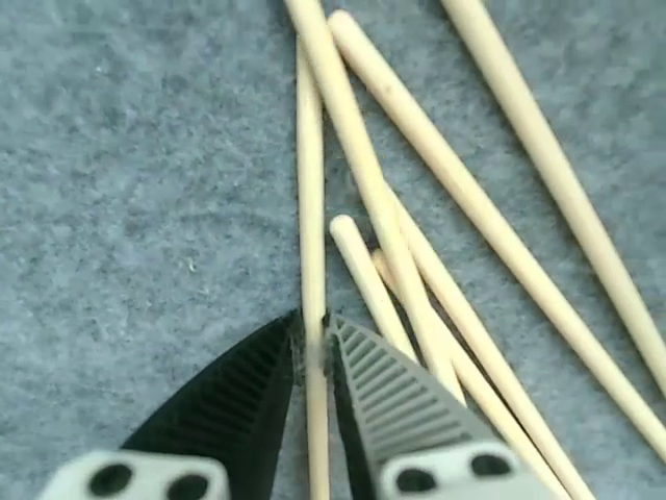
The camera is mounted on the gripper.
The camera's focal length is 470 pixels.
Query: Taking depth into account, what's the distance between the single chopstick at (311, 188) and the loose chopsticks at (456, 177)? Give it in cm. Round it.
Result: 3 cm
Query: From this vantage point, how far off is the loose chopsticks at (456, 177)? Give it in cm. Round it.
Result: 10 cm
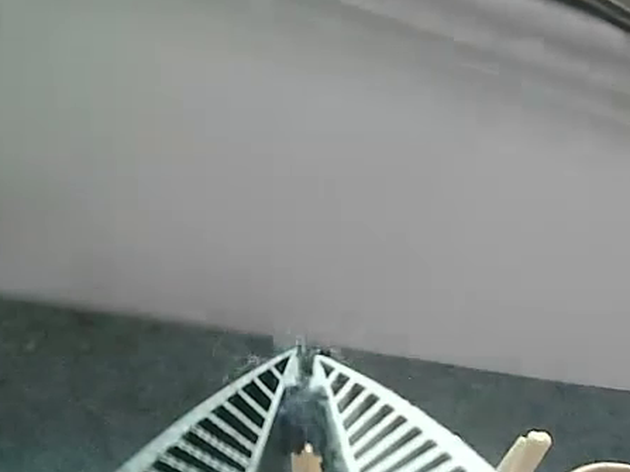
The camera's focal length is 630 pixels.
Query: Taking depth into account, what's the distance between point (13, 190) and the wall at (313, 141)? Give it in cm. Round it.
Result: 17 cm
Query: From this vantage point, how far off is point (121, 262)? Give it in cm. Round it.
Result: 41 cm
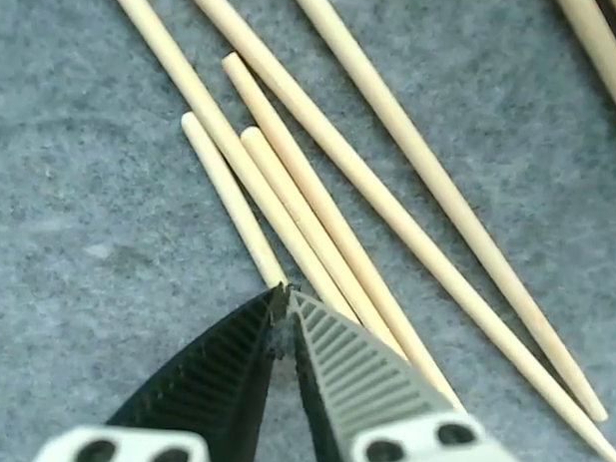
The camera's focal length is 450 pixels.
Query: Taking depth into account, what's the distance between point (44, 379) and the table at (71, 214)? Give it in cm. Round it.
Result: 5 cm
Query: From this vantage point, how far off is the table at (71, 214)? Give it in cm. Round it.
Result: 12 cm
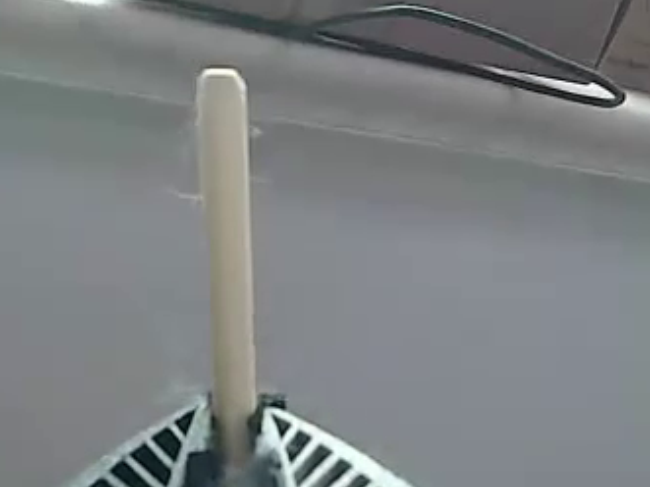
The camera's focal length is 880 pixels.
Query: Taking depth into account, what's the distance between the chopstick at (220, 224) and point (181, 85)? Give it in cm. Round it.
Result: 22 cm
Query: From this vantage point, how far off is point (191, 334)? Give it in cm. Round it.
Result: 37 cm
